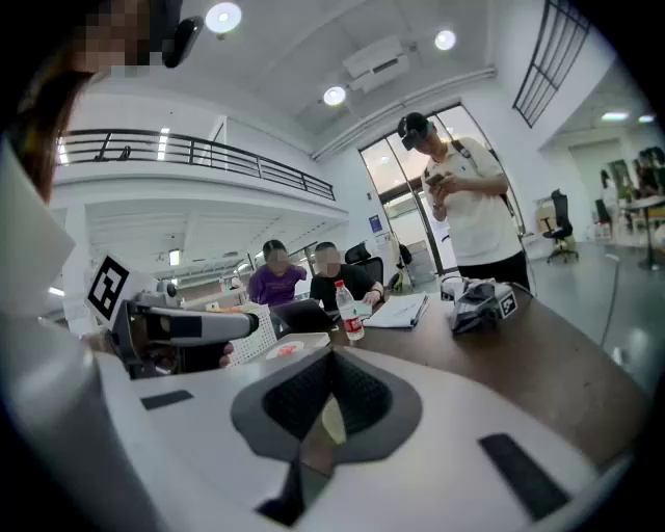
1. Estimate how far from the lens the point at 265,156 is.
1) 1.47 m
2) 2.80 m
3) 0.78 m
2
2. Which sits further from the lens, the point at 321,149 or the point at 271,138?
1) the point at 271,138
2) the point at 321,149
2
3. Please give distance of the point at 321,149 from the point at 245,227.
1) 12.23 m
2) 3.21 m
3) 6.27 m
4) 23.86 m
2
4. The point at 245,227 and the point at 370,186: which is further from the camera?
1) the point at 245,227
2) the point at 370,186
2
